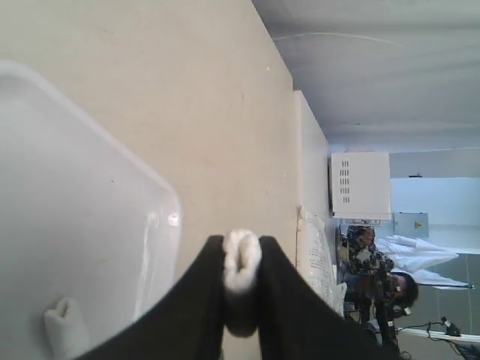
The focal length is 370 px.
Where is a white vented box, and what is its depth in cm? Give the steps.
Pixel: (358, 174)
Endpoints: (361, 152), (361, 218)
Size in pixels = 218 - 152 = 66 px
Physical size ≈ 28.2 cm
Distance = focal length · physical size / size in pixels = 370 · 28.2 / 66 = 158.1 cm
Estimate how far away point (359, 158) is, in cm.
160.2
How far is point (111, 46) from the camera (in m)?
0.252
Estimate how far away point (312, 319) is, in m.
0.072
